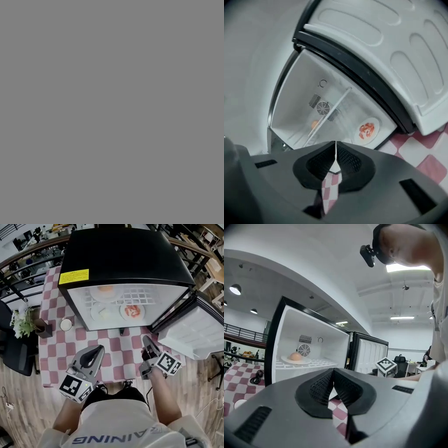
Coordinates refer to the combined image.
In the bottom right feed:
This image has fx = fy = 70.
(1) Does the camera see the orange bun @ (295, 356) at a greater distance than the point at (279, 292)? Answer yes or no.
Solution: no
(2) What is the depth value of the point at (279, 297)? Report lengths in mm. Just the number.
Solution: 2250
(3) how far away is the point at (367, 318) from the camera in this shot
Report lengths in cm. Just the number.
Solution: 339.4
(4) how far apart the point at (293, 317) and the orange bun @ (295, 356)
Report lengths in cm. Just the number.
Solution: 18.0
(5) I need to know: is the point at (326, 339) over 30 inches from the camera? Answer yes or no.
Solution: no
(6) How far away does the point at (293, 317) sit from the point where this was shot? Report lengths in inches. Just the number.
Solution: 8.1
